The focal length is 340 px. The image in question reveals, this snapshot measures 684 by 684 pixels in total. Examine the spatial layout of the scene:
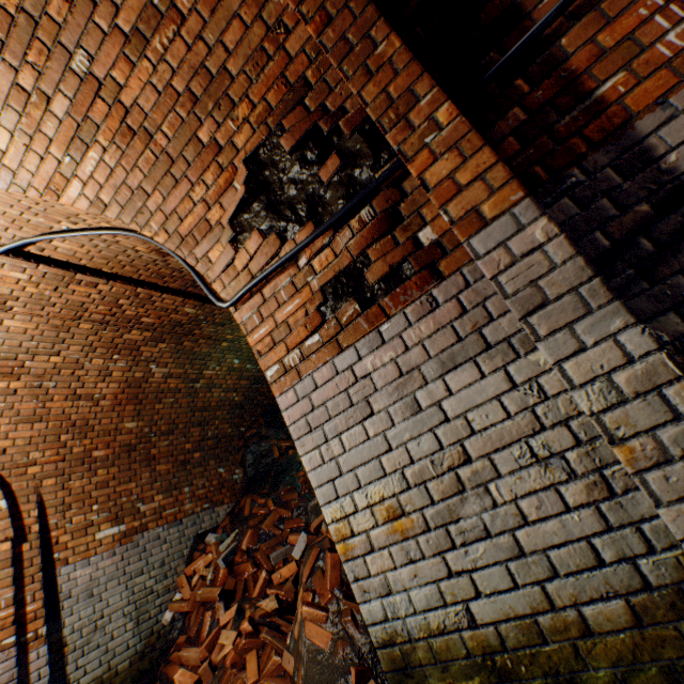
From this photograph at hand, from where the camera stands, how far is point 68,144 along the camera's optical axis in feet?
7.43

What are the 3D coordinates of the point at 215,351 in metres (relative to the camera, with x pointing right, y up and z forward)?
(-2.31, -0.17, 6.25)

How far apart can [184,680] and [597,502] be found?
4.25 metres

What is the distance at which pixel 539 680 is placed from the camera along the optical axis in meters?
1.24

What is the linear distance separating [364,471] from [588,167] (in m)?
1.60

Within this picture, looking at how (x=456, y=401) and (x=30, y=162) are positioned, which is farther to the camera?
(x=30, y=162)

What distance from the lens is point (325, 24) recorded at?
157 cm

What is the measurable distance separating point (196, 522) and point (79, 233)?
4930 millimetres

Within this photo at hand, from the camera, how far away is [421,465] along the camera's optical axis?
5.08ft

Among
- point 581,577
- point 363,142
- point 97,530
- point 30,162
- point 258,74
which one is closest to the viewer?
point 581,577

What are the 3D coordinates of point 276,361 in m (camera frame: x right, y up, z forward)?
(-0.40, -0.12, 2.06)

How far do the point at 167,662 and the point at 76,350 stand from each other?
3868 millimetres

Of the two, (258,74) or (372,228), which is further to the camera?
(258,74)

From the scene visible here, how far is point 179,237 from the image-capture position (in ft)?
7.80

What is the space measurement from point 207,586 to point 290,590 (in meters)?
1.29

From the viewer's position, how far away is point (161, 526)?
538cm

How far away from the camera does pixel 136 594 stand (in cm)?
470

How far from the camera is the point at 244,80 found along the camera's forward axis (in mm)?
1948

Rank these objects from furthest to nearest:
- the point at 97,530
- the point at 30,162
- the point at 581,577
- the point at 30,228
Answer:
the point at 97,530 → the point at 30,228 → the point at 30,162 → the point at 581,577

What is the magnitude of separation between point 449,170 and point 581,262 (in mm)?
609

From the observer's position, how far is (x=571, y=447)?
1262 mm

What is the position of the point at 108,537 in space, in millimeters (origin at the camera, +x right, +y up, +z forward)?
(-3273, -2733, 4793)
